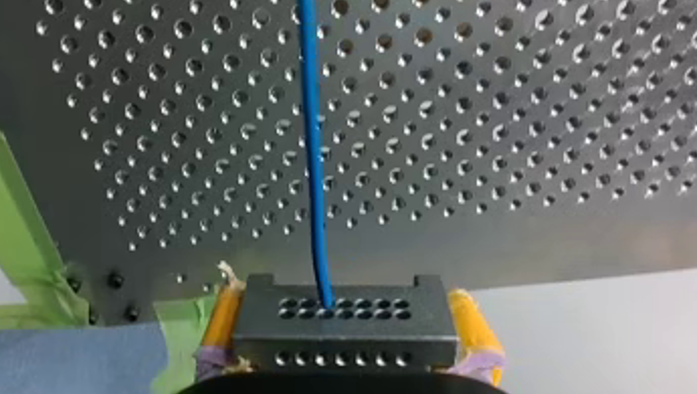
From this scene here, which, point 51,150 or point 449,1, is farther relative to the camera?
point 51,150

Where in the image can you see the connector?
(342, 346)

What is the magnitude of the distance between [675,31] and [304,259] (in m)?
0.244

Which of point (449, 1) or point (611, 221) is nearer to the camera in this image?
point (449, 1)

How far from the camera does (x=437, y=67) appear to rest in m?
0.324

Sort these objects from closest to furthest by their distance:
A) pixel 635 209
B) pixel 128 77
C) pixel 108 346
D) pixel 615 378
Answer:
pixel 128 77
pixel 635 209
pixel 615 378
pixel 108 346

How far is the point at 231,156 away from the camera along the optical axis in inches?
13.85

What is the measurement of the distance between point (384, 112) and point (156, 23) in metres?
0.127

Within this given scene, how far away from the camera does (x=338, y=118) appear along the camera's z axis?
1.113 ft

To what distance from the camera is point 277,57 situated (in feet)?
1.048

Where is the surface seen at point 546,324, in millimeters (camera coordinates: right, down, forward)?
(140, 90, 430)

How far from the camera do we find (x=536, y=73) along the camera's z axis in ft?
1.071

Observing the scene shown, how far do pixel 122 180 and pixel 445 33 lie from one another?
20.4cm

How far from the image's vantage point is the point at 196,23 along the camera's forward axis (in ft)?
1.013

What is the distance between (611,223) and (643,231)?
2.2cm

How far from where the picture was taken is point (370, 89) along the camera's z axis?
0.330 m

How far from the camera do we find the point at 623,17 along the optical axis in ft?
1.021

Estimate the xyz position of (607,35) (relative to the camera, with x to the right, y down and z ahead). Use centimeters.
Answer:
(13.2, -8.2, 31.7)
